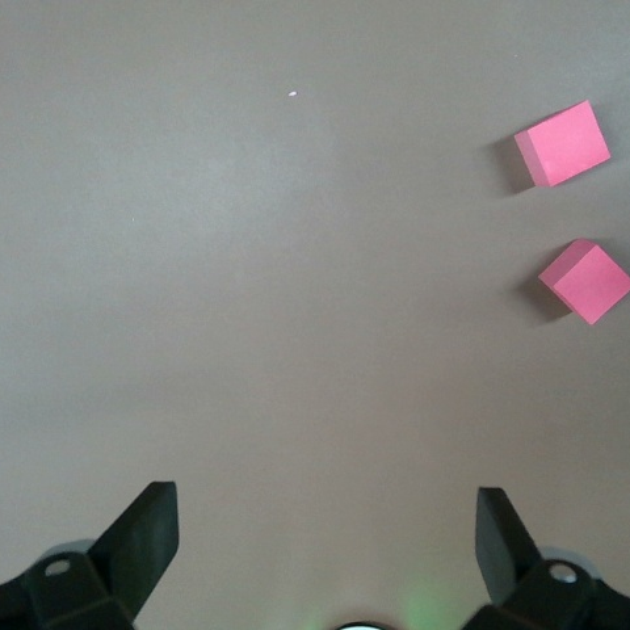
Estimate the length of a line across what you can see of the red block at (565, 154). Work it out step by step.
True size ≈ 6.0 cm
Edges: (549, 117), (575, 175)
Size in the image = sqrt((575 - 549)^2 + (175 - 117)^2) = 64 px
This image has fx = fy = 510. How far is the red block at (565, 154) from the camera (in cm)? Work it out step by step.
Depth = focal length * true size / size in the image = 510 * 6.0 / 64 = 47.8 cm
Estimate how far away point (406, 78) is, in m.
0.53
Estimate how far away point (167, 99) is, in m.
0.55
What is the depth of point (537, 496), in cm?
64.3
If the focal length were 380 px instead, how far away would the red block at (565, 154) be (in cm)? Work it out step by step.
Depth = focal length * true size / size in the image = 380 * 6.0 / 64 = 35.6 cm
